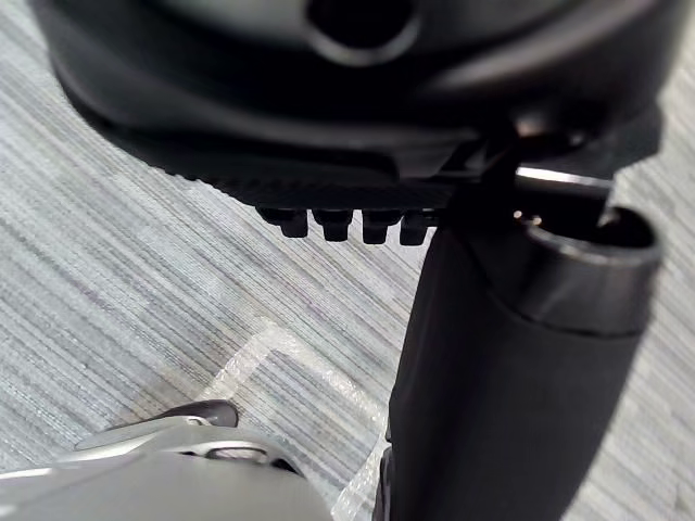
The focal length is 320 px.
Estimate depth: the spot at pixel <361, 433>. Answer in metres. 0.542 m, roughly.
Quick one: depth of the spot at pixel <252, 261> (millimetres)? It's roughly 538 mm from the lens.
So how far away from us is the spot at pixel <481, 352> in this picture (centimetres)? Approximately 5.6 cm.
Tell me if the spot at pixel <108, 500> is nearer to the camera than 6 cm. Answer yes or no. No.
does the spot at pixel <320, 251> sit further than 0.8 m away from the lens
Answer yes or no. No.
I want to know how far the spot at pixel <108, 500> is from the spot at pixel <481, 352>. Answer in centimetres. roughly 20.6 cm
